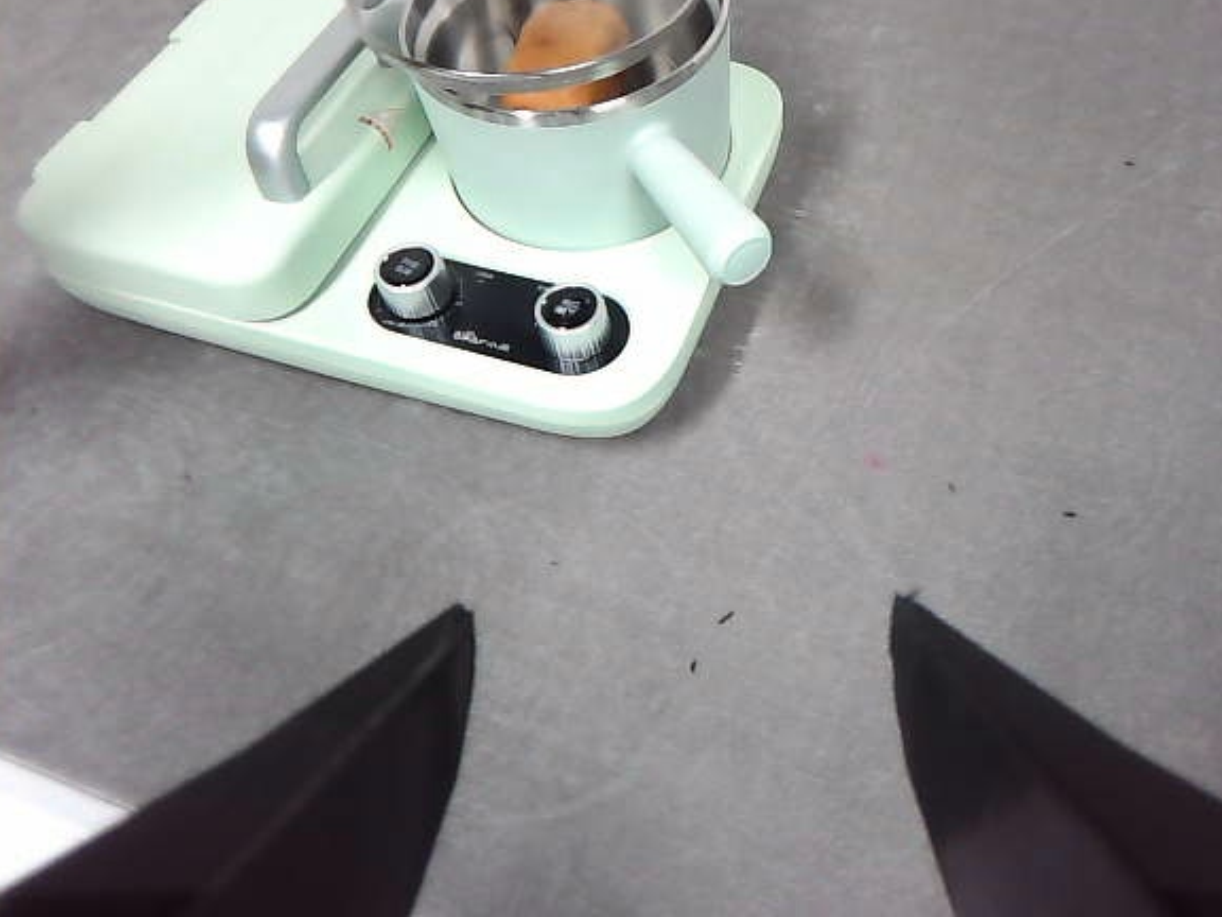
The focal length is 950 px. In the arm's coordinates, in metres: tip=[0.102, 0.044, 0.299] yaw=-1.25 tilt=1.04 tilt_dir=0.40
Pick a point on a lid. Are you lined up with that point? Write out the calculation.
Lid: at (450, 13)
Going straight down, the gripper lands: below the image
Offset right in the image: about -0.133 m
Offset up in the image: about 0.397 m
Image right, in the arm's axes = (cos(yaw), sin(yaw)) = (cos(-1.25), sin(-1.25)) = (0.315, -0.949)
Image up, in the arm's axes = (-sin(yaw), cos(yaw)) = (0.949, 0.315)
Move = offset right * image right + offset up * image up = -0.133 * (0.315, -0.949) + 0.397 * (0.949, 0.315) = (0.335, 0.251) m
Target = tip + move = (0.102, 0.044) + (0.335, 0.251) = (0.437, 0.295) m
Length of the move = sqrt(0.335^2 + 0.251^2) = 0.419 m
Lined up (within 0.02 m)? 0.419 >= 0.02, so no
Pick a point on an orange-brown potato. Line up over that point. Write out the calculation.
Orange-brown potato: at (578, 30)
Going straight down, the gripper lands: below the image
Offset right in the image: about -0.066 m
Offset up in the image: about 0.366 m
Image right, in the arm's axes = (cos(yaw), sin(yaw)) = (cos(-1.25), sin(-1.25)) = (0.315, -0.949)
Image up, in the arm's axes = (-sin(yaw), cos(yaw)) = (0.949, 0.315)
Move = offset right * image right + offset up * image up = -0.066 * (0.315, -0.949) + 0.366 * (0.949, 0.315) = (0.327, 0.178) m
Target = tip + move = (0.102, 0.044) + (0.327, 0.178) = (0.429, 0.222) m
Length of the move = sqrt(0.327^2 + 0.178^2) = 0.372 m
Lined up already (within 0.02 m)? 0.372 >= 0.02, so no
